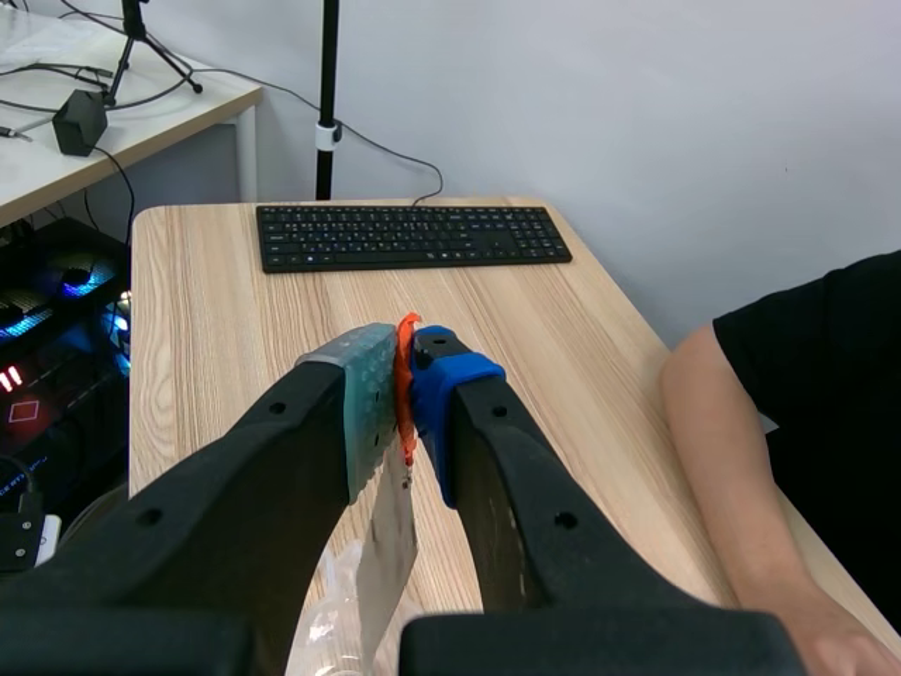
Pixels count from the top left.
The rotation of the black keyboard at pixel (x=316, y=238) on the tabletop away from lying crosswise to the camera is 16°.
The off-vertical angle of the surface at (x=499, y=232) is 88°.
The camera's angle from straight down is 45°.
